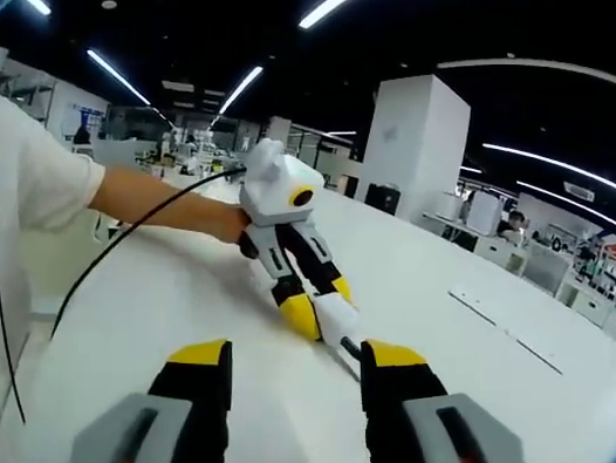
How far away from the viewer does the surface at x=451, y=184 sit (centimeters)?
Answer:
304.0cm or so.
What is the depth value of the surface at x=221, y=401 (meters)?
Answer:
I'd say 0.069m.
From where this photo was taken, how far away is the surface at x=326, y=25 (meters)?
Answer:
About 2.293m from the camera.
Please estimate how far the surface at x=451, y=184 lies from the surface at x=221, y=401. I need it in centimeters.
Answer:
That's roughly 369.1cm.
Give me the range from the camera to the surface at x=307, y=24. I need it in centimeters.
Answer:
Approximately 207.9cm.
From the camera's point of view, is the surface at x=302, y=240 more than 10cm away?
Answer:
Yes
